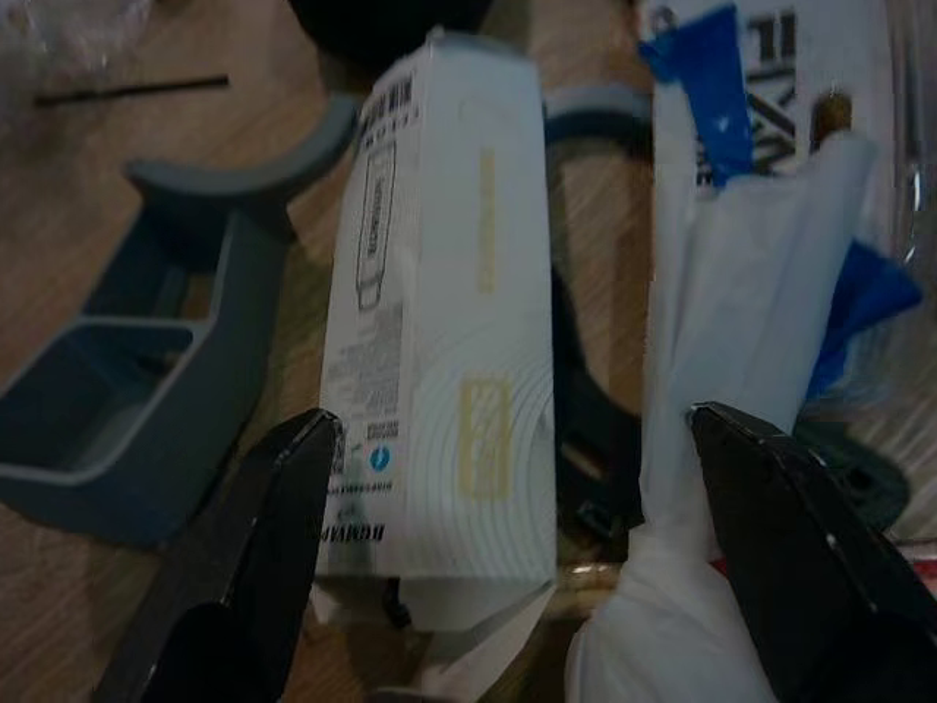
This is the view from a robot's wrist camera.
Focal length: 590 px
Tell me how wide the white carton at (441, 324) is. In inches, please. Don't use digits. Two inches
What distance separates the white tissue wad at (747, 300) from the camera? In inches, please. Don't use digits. Four inches
How far apart are the white carton at (441, 324) and the white tissue wad at (747, 300) in real space, point to point? In inches, please. Don't use digits. Two inches
Compute the depth of the white carton at (441, 324) in camera coordinates. In inches, please. Don't use digits. Five inches
